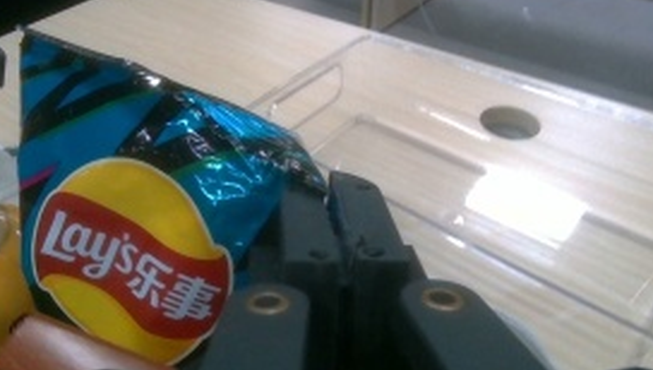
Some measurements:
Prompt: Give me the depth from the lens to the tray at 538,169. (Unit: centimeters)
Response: 42.1 cm.

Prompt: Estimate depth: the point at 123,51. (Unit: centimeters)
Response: 55.9 cm.

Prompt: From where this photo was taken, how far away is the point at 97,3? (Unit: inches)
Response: 25.6 in.

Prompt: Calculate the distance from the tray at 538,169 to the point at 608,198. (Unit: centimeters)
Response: 5.1 cm.

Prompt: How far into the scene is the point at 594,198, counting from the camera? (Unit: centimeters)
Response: 39.8 cm.

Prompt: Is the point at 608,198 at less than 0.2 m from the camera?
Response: Nope.

